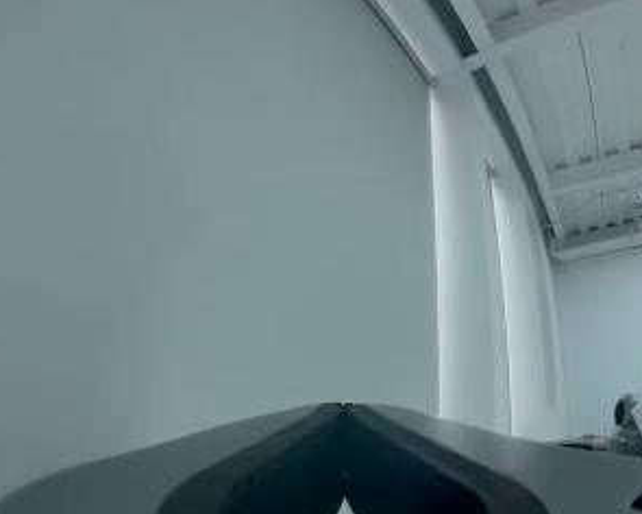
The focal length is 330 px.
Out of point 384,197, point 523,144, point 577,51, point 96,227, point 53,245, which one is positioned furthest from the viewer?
point 523,144

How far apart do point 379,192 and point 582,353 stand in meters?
4.185

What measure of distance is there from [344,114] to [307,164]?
0.921ft

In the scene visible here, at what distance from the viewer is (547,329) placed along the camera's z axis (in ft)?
7.675

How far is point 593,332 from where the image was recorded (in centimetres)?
334.6

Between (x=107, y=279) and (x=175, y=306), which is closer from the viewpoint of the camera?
(x=107, y=279)

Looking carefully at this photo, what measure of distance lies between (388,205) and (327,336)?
500mm

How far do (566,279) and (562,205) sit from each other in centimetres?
125.0

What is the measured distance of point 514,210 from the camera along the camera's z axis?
2.147 m

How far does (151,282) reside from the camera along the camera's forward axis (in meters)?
0.447

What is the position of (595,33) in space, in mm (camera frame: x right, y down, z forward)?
(1637, -1361, 1343)

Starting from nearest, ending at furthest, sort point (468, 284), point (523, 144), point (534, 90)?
point (468, 284), point (534, 90), point (523, 144)

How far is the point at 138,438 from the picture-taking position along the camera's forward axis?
1.263 feet

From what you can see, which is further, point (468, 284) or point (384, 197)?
point (468, 284)

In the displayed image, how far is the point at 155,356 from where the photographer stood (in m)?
0.430

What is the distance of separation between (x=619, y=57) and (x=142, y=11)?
2607mm

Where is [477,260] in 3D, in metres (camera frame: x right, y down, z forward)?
(0.597, 0.016, 1.169)

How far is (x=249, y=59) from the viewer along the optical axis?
25.93 inches

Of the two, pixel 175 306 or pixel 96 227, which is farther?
pixel 175 306

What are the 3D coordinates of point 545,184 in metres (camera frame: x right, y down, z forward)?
(2.038, -0.662, 2.553)

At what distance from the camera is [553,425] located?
2.130 m

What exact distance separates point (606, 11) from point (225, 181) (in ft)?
6.673

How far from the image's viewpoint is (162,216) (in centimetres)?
47.3
